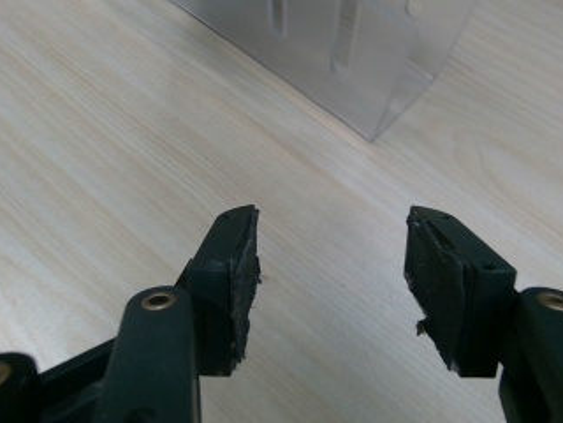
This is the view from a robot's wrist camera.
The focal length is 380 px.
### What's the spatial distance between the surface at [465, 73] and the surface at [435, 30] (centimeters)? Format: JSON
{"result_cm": 4.2}

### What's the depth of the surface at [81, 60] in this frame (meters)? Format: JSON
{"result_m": 0.211}

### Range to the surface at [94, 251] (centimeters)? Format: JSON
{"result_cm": 16.5}

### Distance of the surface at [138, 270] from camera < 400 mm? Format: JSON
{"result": true}

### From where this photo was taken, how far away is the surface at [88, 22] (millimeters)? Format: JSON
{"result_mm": 225}

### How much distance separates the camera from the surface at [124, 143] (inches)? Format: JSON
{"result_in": 7.5}

